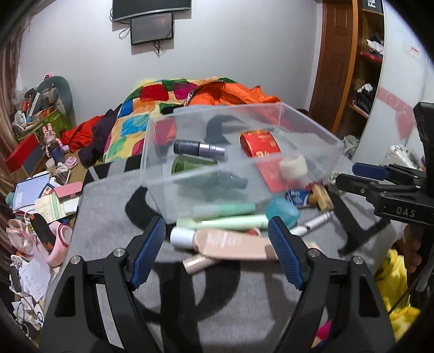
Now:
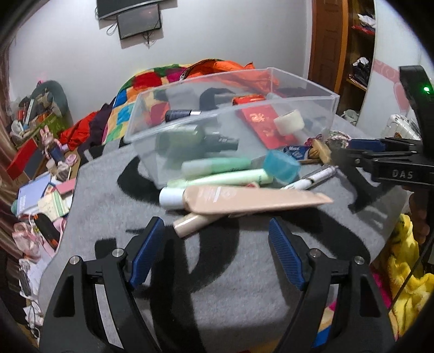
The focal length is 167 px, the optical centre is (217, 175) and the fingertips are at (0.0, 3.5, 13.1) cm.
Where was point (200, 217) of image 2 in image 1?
[207, 259]
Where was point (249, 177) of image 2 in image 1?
[252, 223]
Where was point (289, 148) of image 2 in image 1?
[290, 193]
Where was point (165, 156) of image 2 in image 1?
[174, 192]
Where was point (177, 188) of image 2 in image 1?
[186, 228]
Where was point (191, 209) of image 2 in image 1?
[200, 252]
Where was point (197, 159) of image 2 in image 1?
[207, 203]
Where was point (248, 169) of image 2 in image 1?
[252, 213]
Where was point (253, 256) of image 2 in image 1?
[250, 293]
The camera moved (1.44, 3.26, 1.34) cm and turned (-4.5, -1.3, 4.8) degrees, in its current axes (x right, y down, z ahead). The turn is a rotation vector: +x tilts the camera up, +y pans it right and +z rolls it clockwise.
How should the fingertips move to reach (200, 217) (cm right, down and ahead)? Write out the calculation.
In image 1: (207, 259)
Lens distortion: too large to triangulate
Depth ≈ 13.3 cm
Right of the camera ≈ -1.4 cm
Down from the camera ≈ 3.5 cm
Offset = (right, down, depth) - fingertips = (-1.4, 3.5, 13.3) - (0.0, 3.5, 13.1) = (-1.4, 0.0, 0.2) cm
Would the fingertips close on that exact spot? yes
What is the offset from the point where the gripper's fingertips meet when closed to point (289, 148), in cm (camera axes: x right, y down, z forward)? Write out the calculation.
In image 1: (290, 193)
Lens distortion: too large to triangulate
Depth ≈ 19.8 cm
Right of the camera ≈ 9.2 cm
Down from the camera ≈ -3.4 cm
Offset = (right, down, depth) - fingertips = (9.2, -3.4, 19.8) - (0.0, 3.5, 13.1) = (9.2, -6.9, 6.7) cm
Would the fingertips close on that exact spot? no
